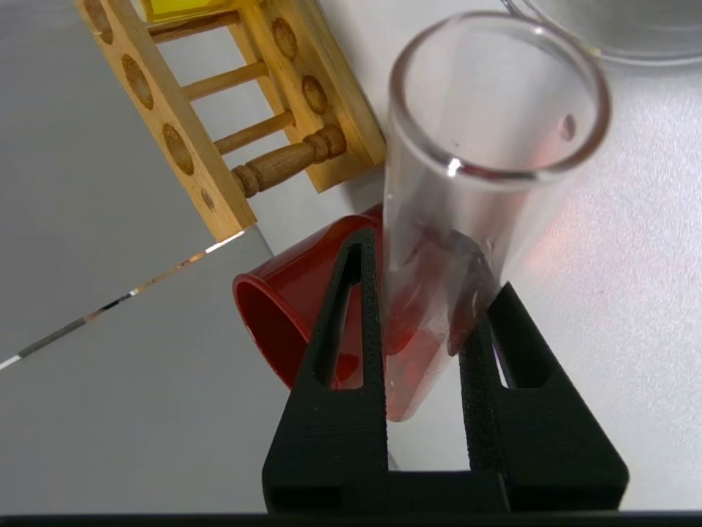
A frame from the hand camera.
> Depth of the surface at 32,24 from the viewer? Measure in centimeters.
34.8
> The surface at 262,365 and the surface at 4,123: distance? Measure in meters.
0.261
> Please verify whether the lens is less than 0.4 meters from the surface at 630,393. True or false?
True.
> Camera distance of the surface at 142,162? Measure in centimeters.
37.9
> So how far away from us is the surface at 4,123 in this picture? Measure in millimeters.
338
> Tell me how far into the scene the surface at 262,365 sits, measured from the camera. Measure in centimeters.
41.8
